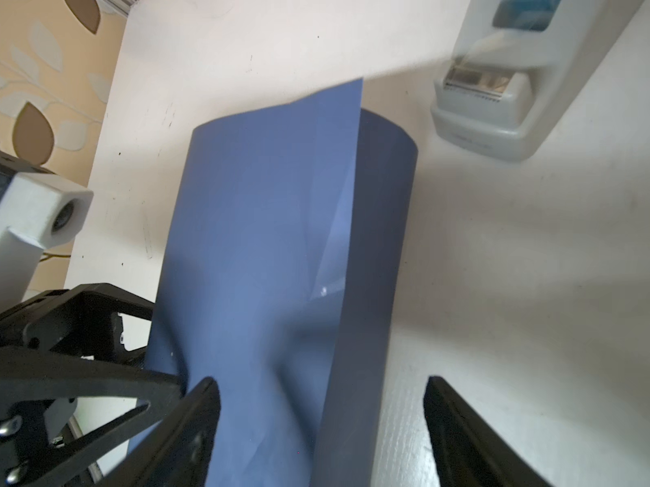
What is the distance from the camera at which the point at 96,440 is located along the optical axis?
0.432 ft

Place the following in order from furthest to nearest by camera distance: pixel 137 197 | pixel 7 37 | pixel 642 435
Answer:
pixel 7 37, pixel 137 197, pixel 642 435

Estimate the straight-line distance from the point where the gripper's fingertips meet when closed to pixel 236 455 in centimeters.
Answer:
6.4

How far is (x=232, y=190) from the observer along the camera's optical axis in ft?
0.458

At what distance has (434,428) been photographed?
9.2 cm

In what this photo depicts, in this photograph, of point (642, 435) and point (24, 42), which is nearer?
point (642, 435)

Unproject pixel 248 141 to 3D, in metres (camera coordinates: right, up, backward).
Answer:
(-0.039, 0.049, -0.137)

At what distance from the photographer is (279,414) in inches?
4.58

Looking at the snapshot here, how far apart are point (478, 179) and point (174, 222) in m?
0.179

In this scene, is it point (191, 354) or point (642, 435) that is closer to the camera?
point (642, 435)

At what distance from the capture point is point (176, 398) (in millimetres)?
145

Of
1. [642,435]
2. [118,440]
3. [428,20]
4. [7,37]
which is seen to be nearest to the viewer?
[642,435]

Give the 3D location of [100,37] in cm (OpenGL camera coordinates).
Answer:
(-49.8, 42.9, -58.9)

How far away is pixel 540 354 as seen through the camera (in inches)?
4.86

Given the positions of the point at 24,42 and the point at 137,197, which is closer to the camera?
the point at 137,197

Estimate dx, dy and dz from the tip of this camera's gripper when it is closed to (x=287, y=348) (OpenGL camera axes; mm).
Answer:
(-14, 7, -21)

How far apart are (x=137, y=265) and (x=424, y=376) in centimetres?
38.1

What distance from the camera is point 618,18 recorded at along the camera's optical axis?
10.8 centimetres

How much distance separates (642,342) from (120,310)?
0.281m

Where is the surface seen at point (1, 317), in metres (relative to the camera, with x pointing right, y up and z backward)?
(-0.173, -0.037, -0.145)

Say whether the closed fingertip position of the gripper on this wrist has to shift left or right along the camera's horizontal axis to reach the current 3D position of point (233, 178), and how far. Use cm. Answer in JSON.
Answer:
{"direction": "left", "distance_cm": 4.5}

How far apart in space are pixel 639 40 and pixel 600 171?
55mm

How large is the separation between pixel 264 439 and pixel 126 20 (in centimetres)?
86.9

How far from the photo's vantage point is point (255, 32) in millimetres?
284

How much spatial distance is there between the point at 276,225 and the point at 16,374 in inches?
4.75

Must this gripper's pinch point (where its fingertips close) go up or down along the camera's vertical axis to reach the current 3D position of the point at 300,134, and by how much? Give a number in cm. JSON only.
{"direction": "up", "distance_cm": 9.2}

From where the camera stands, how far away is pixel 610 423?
0.109m
